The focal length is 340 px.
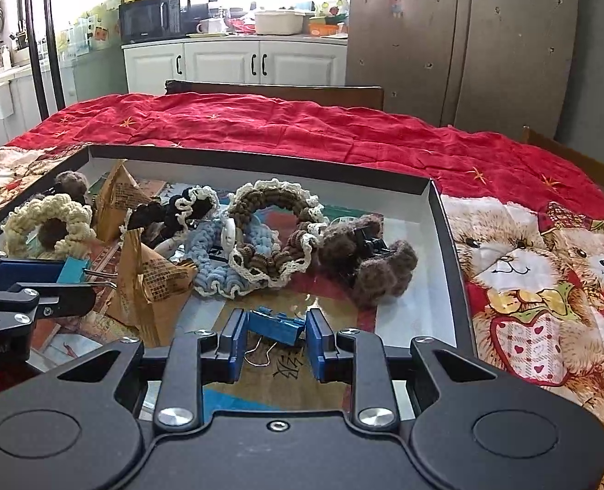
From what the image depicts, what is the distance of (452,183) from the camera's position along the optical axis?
323 millimetres

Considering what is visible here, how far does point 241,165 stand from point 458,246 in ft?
0.602

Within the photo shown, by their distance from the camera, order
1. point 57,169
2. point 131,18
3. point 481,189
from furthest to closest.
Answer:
point 131,18, point 481,189, point 57,169

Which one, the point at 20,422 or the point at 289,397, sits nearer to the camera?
the point at 20,422

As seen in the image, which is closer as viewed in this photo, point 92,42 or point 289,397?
point 289,397

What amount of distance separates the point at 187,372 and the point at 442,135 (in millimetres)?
463

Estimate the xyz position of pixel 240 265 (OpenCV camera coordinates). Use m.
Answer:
(-0.034, 0.011, 0.186)

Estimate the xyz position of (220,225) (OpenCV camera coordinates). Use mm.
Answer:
(-51, -12, 210)

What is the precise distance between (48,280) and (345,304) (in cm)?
17.4

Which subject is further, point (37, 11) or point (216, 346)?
point (37, 11)

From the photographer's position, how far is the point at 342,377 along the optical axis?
0.096 meters

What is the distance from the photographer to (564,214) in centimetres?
28.9

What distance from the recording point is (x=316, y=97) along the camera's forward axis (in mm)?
618

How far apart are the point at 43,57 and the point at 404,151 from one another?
191.0cm

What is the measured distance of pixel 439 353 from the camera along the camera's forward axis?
8.3cm

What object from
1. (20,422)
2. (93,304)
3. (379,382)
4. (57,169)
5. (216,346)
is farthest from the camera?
(57,169)

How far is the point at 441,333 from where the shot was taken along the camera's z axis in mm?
164

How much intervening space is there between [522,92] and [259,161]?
4.191 feet

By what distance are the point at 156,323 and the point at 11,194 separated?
29.9 centimetres

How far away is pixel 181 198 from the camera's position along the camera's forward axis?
0.193 metres

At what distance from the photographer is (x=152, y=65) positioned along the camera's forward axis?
65.51 inches

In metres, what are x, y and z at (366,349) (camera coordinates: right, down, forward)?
(0.017, 0.028, 0.087)

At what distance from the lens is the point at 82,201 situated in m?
0.214
